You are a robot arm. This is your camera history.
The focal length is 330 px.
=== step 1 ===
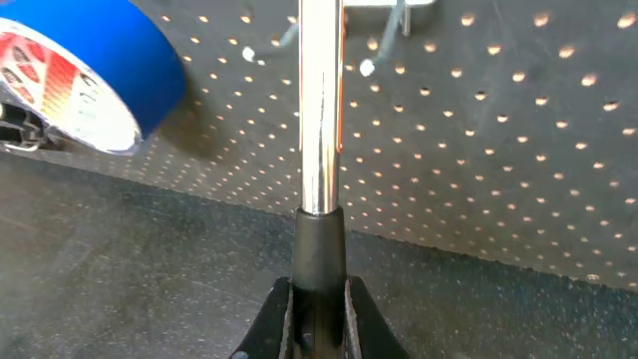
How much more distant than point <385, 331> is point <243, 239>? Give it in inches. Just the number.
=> 11.0
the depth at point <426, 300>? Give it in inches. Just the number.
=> 11.0
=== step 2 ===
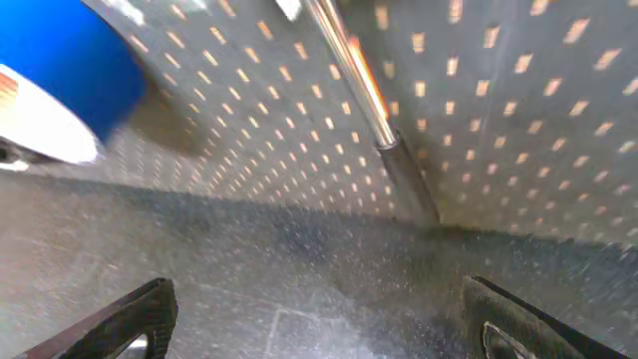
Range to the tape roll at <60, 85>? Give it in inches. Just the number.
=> 5.8
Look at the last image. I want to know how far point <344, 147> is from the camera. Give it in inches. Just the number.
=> 8.3
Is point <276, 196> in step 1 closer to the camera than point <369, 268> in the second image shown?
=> No.
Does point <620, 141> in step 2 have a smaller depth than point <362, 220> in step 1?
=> Yes.
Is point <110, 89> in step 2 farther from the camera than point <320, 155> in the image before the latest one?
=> Yes.
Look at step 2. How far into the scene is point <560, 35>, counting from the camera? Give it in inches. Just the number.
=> 4.3
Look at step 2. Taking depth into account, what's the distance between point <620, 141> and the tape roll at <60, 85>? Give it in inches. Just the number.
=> 9.9
